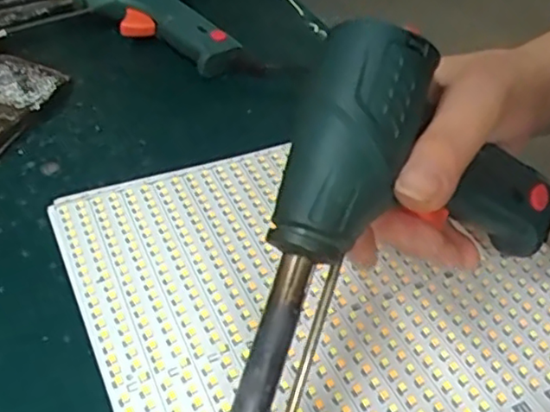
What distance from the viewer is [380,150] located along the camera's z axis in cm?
21.6

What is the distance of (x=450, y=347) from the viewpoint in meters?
0.287

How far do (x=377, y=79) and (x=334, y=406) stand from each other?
134 millimetres

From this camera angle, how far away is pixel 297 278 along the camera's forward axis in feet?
0.709

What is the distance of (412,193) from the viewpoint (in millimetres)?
215

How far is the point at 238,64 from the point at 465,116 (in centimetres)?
27.8

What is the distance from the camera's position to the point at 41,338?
30.5 cm

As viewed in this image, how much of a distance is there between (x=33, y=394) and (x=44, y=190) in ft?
0.455

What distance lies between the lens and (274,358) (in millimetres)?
212

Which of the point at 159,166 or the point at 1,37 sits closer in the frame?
the point at 159,166

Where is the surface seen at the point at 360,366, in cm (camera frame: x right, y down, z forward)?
(3.7, 6.9, 27.6)

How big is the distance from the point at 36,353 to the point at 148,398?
2.97 inches

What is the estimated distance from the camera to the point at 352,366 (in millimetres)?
276

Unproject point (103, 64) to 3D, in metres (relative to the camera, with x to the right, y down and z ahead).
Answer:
(-0.134, -0.111, 0.476)

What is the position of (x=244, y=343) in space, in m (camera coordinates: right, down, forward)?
(-0.014, 0.061, 0.280)

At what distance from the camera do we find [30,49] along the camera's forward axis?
469mm

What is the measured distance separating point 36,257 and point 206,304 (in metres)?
0.111

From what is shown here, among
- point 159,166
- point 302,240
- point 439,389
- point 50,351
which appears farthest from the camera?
point 159,166

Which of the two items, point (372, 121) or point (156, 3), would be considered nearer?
point (372, 121)

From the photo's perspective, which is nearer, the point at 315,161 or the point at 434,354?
the point at 315,161

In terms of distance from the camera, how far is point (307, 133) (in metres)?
0.226

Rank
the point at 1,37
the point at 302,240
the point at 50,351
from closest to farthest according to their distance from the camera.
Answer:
1. the point at 302,240
2. the point at 50,351
3. the point at 1,37

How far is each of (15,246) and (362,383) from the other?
20.3cm
